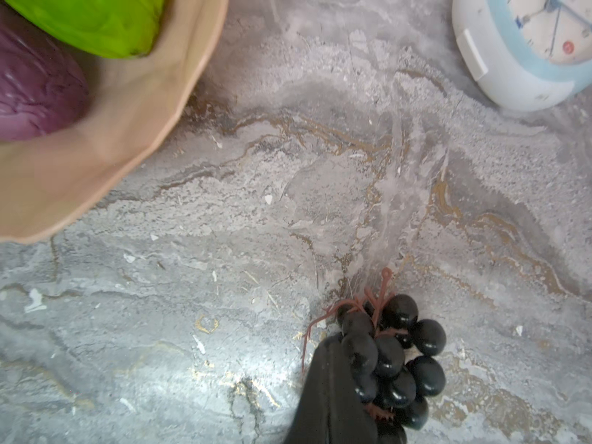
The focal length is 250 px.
Suppose the purple ball at (x=37, y=88) slid a tiny bit left within the picture. Would its on-screen distance from the small white clock at (x=538, y=48) grow?
(A) no
(B) yes
(B) yes
Seen from the wrist camera, if a straight sideways move brings the gripper against the small white clock at (x=538, y=48), which side of the small white clock at (x=538, y=48), left or right, stays untouched?
(A) right
(B) left
(A) right
Sideways bump of the bright green bumpy ball at (x=111, y=28) with the gripper: leading edge is left or right, camera view?
(A) right
(B) left
(B) left
